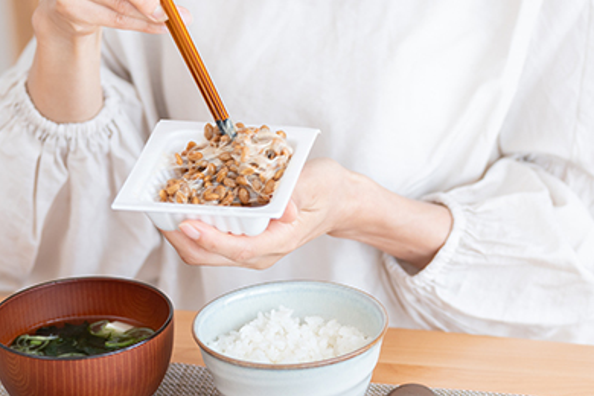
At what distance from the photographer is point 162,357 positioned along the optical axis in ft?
3.53

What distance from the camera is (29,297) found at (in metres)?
1.14

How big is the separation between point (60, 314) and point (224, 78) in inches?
17.8

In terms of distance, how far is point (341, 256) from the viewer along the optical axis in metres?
1.52

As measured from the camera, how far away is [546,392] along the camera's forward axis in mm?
1138

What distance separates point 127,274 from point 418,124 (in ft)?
1.43

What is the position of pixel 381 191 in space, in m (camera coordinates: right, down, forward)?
(0.10, -0.01, 1.33)

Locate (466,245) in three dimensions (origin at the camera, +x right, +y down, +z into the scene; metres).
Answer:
(0.20, 0.06, 1.39)

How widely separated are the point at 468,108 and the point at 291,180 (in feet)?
1.36

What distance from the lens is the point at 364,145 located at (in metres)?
1.46

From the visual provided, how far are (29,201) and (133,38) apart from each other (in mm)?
246

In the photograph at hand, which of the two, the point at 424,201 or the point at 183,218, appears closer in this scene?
the point at 183,218

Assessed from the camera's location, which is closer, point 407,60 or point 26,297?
point 26,297

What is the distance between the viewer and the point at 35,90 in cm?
141

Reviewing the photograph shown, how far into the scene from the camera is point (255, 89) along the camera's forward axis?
1.50m

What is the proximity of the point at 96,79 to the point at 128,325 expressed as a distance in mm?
363

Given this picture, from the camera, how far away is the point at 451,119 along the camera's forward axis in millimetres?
1467

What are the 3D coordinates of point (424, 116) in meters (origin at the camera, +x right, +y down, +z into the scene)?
(0.16, -0.10, 1.46)

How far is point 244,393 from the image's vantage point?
1027mm

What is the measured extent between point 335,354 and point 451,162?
1.59 feet
